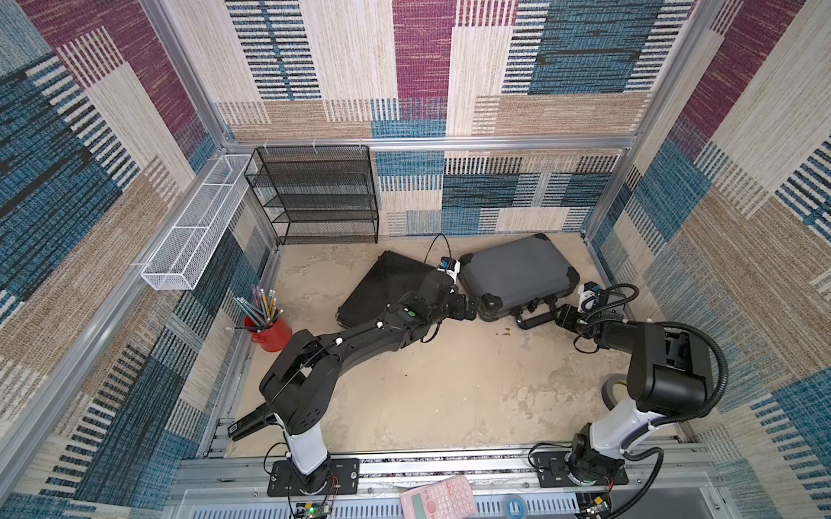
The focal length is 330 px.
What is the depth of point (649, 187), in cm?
93.9
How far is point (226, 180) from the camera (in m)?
0.92
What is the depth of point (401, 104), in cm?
88.2
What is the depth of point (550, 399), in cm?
85.8
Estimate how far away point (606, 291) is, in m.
0.80
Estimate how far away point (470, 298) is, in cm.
78.5
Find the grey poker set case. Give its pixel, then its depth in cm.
(521, 273), 99.2 cm
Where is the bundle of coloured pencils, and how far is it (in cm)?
(267, 313), 90.2 cm
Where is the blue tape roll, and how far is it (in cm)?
(516, 507), 71.2 cm
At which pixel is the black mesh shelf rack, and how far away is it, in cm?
(307, 194), 111.3 cm
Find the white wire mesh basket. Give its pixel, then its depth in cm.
(182, 257), 72.1 cm
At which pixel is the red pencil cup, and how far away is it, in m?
(278, 332), 0.991 m
